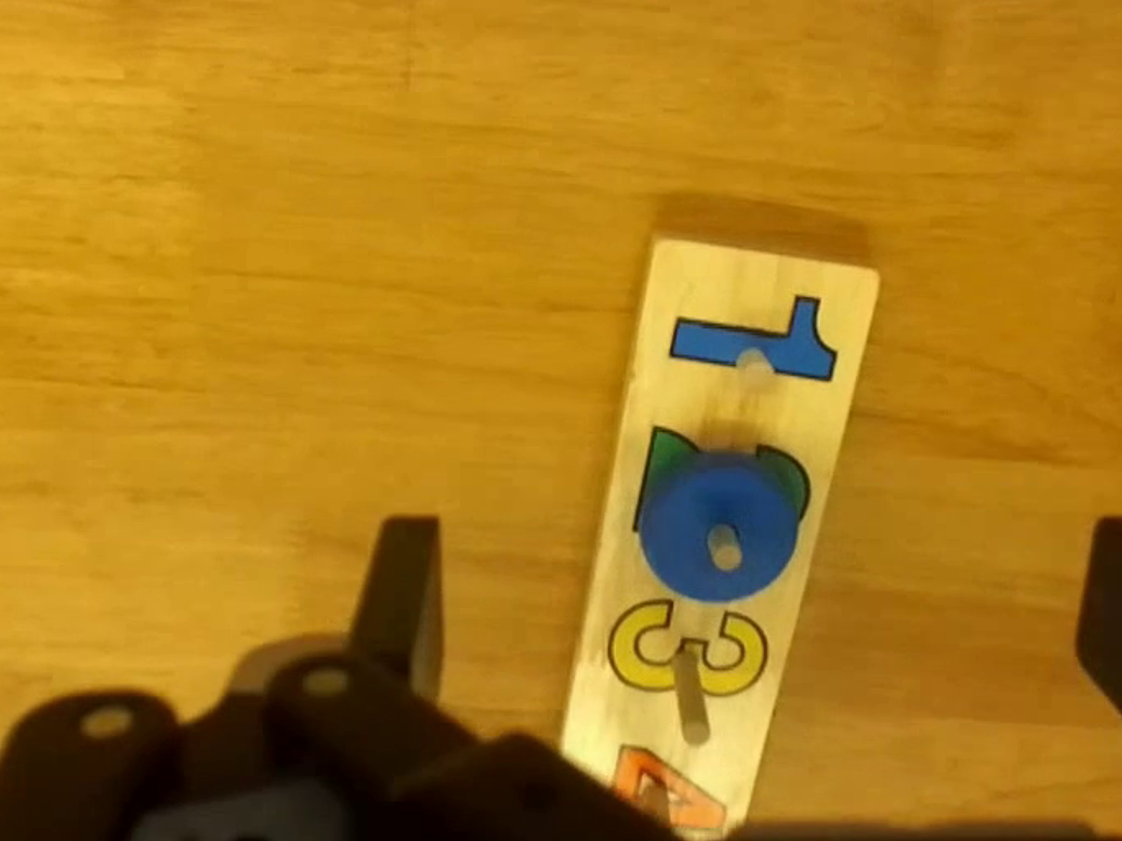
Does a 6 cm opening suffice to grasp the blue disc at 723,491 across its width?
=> yes
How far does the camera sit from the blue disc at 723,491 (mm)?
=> Depth: 290 mm.
